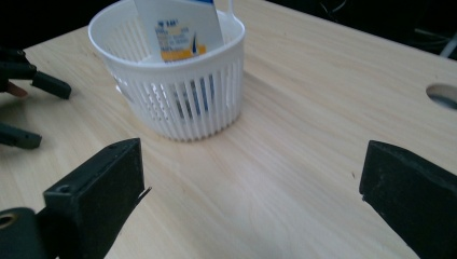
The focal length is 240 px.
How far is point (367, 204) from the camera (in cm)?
20.1
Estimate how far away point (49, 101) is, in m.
0.315
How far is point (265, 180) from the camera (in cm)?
22.1
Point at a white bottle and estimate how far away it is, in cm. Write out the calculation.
Pixel: (180, 22)
Edges: (145, 33), (217, 16)
Size in pixels = √((217 − 145)² + (33 − 16)²) = 74 px
True size ≈ 5.5 cm
Distance = focal length × true size / size in pixels = 240 × 5.5 / 74 = 17.8 cm
